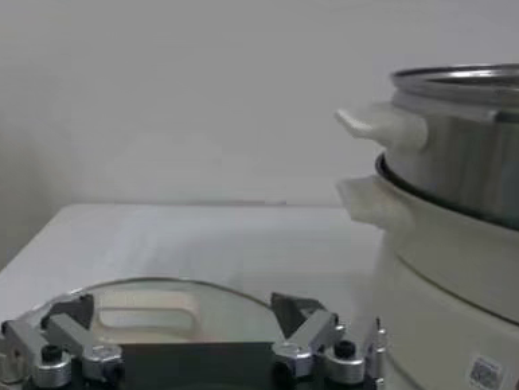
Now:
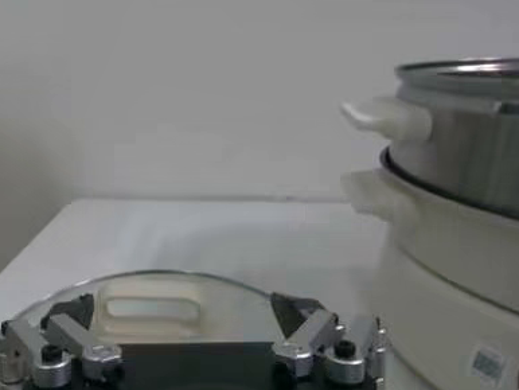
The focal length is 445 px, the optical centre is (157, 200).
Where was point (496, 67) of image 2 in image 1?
[491, 73]
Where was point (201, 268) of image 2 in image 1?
[195, 274]
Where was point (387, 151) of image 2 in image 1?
[383, 158]
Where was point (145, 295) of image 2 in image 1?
[139, 305]
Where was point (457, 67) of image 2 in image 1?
[452, 73]
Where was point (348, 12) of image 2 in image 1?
[342, 17]
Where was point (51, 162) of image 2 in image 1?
[44, 166]
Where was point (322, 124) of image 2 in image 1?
[315, 128]
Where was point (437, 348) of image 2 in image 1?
[434, 358]
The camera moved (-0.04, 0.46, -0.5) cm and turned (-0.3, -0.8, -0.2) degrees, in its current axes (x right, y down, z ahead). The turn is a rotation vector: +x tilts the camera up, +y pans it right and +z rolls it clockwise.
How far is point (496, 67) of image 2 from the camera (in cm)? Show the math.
In image 1: (491, 73)
Lens distortion: small
Corrected for the turn = (491, 73) rotated by (0.3, 0.8, 0.2) degrees = (502, 70)
Disparity in x = 502 − 496 = 6 px, too small to triangulate
Depth ≈ 39.8 cm
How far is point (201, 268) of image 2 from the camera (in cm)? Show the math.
In image 1: (195, 274)
Lens distortion: small
Corrected for the turn = (195, 274) rotated by (0.3, 0.8, 0.2) degrees = (201, 272)
Disparity in y = 272 − 268 = 4 px, too small to triangulate
Depth ≈ 50.7 cm
